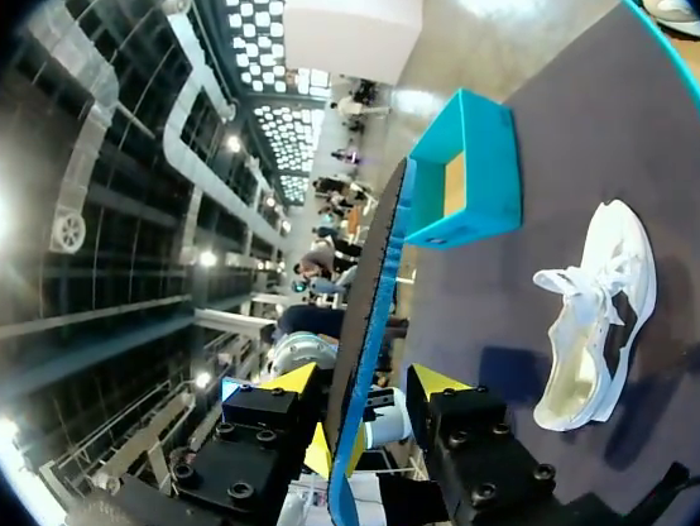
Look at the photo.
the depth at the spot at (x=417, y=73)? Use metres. Close to 3.617 metres.
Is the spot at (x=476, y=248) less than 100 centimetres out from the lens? Yes
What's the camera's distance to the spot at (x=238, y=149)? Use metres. The spot at (x=238, y=149) sits about 6.574 metres away.
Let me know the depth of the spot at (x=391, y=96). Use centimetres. I'd say 526.7 centimetres.
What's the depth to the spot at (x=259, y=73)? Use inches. That's 210.1 inches.
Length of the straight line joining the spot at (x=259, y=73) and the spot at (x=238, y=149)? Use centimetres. ~223.8 centimetres
